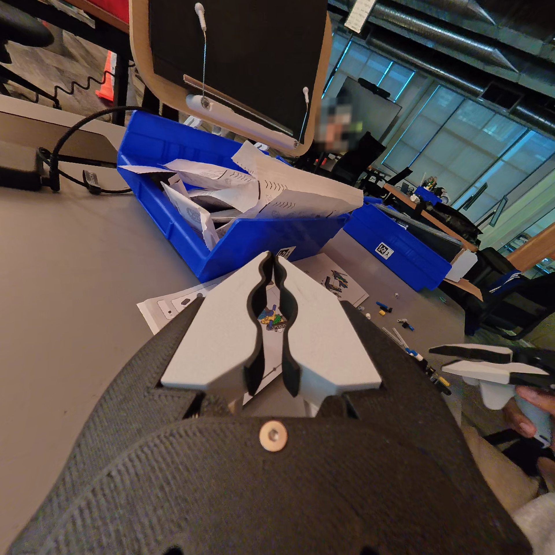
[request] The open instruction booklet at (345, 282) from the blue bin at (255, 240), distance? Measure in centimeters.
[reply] 24.7
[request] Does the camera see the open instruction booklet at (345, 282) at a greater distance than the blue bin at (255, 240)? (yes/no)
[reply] yes
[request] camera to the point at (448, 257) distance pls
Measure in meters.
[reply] 0.581
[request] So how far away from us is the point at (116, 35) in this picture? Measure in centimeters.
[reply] 116.3
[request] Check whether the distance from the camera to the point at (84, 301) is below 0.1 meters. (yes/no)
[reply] no
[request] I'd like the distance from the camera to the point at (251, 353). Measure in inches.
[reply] 2.9
